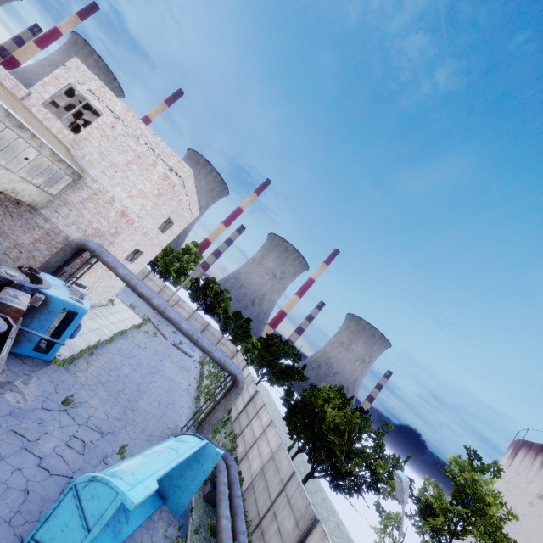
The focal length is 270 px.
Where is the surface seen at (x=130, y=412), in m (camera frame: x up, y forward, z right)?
(-7.59, 14.59, -7.59)

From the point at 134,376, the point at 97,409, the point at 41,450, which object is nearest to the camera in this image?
the point at 41,450

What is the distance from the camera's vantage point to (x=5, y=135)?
14742 millimetres

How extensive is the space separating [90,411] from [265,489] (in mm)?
10039

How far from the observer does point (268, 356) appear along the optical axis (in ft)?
109

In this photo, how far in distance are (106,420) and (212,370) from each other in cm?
2424

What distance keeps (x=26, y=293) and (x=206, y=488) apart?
479 inches

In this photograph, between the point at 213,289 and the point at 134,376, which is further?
the point at 213,289

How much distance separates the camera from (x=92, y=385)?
46.0 ft

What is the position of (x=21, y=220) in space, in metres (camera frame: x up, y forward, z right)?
(2.93, 15.52, -14.28)

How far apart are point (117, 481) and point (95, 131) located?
18.4m

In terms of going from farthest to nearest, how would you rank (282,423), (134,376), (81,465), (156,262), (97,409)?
(156,262) > (282,423) > (134,376) > (97,409) > (81,465)

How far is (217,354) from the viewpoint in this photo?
15320 millimetres

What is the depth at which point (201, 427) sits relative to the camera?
590 inches

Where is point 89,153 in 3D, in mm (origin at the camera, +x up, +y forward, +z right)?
(7141, 16500, -11060)

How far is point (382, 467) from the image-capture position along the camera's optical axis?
1633cm

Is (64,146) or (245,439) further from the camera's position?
(245,439)

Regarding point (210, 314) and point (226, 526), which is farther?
point (210, 314)

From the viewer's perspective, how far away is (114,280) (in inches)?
884

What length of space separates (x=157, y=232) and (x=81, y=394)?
498 inches

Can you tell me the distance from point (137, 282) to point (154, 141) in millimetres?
9359

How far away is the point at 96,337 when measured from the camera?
61.7 feet

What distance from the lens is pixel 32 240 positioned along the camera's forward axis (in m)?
15.6
